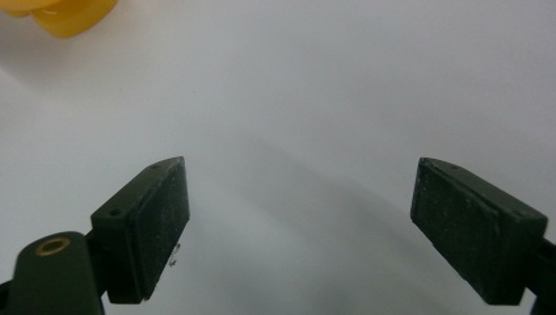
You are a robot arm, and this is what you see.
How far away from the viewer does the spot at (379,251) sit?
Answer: about 12.3 centimeters
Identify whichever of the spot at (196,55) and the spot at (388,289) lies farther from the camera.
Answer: the spot at (196,55)
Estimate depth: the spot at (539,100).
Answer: about 13.1 centimeters
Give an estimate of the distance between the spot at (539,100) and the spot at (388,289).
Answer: about 11.2 centimeters
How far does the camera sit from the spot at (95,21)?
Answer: about 17.4 centimeters
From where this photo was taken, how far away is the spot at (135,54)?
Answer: about 16.5 centimeters
